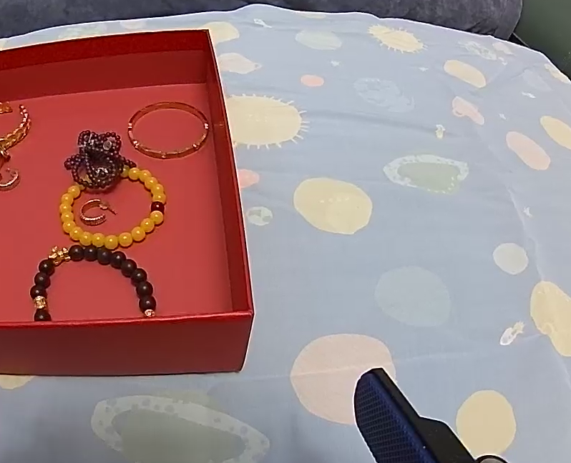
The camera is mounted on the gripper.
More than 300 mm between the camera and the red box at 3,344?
No.
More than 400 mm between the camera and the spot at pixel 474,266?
No.
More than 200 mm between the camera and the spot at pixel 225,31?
Yes.
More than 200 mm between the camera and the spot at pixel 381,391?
No.
